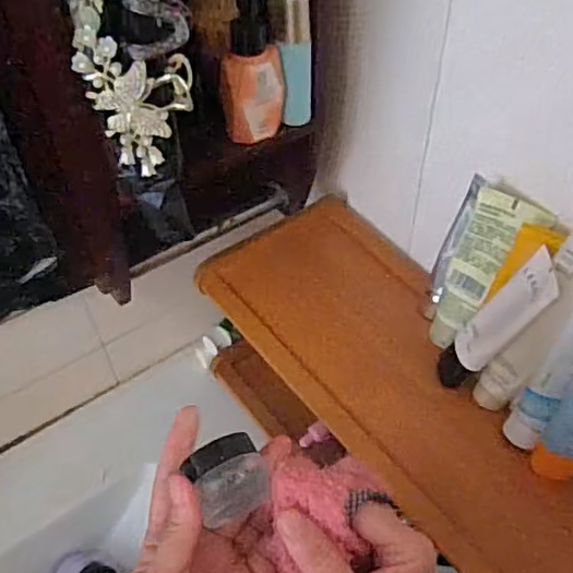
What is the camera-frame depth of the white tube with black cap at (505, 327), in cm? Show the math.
Opposite edges: (439, 382), (554, 267)
Physical size parallel to the image plane ≈ 13.1 cm
Size in pixels = √((554 - 439)² + (382 - 267)²) = 163 px
Focal length ≈ 630 px
Distance from the camera = focal length × physical size / size in pixels = 630 × 13.1 / 163 = 50.6 cm
